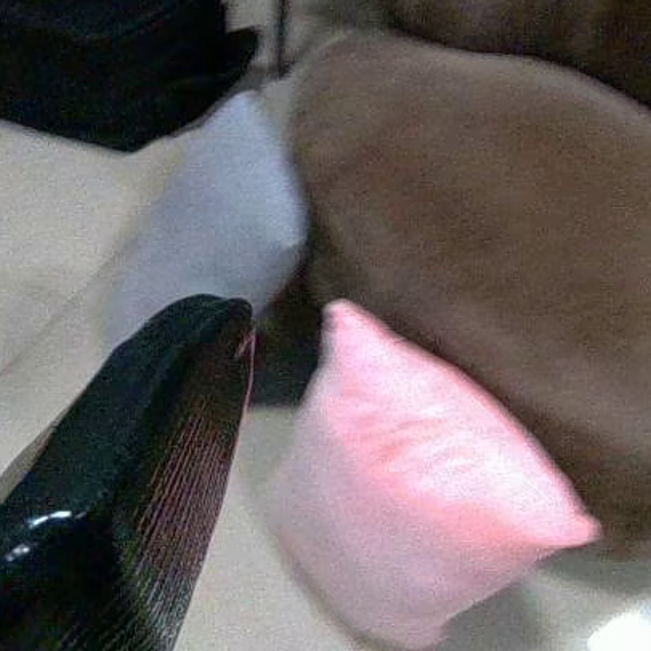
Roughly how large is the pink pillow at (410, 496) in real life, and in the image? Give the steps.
True span ≈ 24.0 cm
Edge pixels: (314, 373), (488, 595)
Span in the image = √((488 − 314)² + (595 − 373)²) = 282 px
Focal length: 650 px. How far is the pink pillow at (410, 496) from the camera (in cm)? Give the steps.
Distance = focal length × true span / span in the image = 650 × 24.0 / 282 = 55.3 cm
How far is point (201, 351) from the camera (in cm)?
7.7
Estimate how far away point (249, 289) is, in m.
0.700
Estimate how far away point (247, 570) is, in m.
0.746
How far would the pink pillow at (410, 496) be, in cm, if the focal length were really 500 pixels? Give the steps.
Distance = focal length × true span / span in the image = 500 × 24.0 / 282 = 42.6 cm
